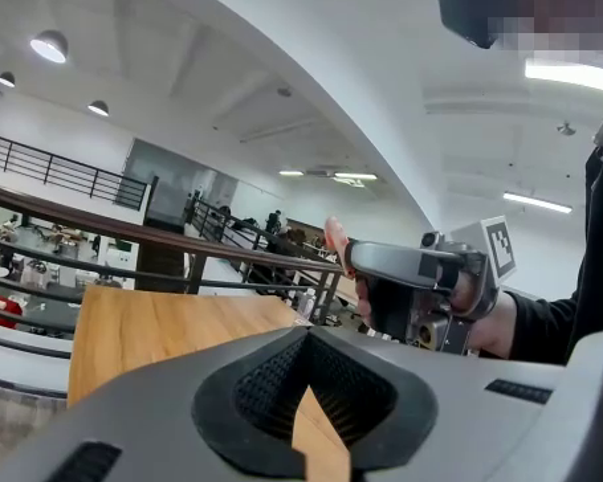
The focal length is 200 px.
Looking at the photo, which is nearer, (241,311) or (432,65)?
(241,311)

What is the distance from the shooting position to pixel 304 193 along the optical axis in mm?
6856

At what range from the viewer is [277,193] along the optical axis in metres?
7.165

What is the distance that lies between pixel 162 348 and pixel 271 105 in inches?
179.09

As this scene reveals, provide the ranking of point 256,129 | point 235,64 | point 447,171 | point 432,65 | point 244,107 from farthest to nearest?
point 256,129, point 244,107, point 447,171, point 235,64, point 432,65

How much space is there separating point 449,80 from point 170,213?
7076 millimetres

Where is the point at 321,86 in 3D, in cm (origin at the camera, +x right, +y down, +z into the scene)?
(11.8, -97.6, 107.8)

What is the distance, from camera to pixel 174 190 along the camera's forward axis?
546.8 centimetres

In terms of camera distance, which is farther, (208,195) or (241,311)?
(208,195)

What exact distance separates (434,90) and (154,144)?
6.449 m

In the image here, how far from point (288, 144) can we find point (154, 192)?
413.6 cm

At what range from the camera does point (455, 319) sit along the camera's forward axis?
15.5 cm

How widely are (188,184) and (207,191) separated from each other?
0.624m

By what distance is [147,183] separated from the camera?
4.731 m

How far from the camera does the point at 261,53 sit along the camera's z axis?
89.6 centimetres

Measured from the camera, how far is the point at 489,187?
3110 millimetres

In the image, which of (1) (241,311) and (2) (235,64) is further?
(2) (235,64)

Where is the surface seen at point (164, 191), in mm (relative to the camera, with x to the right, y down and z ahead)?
(-4071, -1449, 5303)

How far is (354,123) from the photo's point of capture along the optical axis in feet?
4.501

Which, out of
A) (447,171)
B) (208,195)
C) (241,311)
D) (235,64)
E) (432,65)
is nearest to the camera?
(241,311)

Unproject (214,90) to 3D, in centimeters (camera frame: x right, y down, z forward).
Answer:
(-201.1, -337.7, 372.1)

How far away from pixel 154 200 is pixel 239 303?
236.56 inches

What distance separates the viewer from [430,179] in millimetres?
2919
